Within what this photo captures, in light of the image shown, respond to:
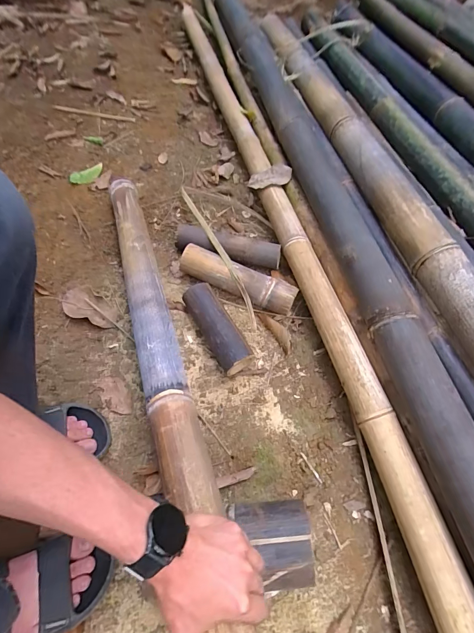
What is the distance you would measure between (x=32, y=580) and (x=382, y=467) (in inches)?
19.55

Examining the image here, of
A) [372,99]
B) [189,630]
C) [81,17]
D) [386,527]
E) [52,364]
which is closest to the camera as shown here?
[189,630]

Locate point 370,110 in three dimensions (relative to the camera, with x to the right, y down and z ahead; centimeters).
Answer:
(41.0, -63.5, 102.6)

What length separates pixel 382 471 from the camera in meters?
0.499

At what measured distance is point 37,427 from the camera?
282mm

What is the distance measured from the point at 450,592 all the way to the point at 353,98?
4.206 ft

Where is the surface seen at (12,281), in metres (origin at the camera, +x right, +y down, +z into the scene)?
(-0.220, -0.034, 0.326)

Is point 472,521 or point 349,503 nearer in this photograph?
point 472,521

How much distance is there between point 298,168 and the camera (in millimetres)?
770

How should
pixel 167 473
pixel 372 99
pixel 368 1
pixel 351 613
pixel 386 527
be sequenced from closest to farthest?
pixel 167 473, pixel 351 613, pixel 386 527, pixel 372 99, pixel 368 1

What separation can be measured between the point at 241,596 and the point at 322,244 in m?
0.601

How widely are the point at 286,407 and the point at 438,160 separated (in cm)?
75.3

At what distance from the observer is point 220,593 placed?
305 millimetres

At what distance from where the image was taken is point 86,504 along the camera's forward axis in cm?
28.3

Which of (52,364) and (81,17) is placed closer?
(52,364)

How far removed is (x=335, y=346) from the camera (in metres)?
0.590

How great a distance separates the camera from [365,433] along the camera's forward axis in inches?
20.76

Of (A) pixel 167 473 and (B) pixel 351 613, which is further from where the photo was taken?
(B) pixel 351 613

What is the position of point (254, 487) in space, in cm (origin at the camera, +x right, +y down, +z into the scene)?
(2.7, 26.9, 52.2)

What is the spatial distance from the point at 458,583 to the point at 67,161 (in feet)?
3.881

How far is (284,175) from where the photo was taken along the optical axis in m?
0.798

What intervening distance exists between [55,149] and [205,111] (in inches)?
18.60

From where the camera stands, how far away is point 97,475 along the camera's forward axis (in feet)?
0.975
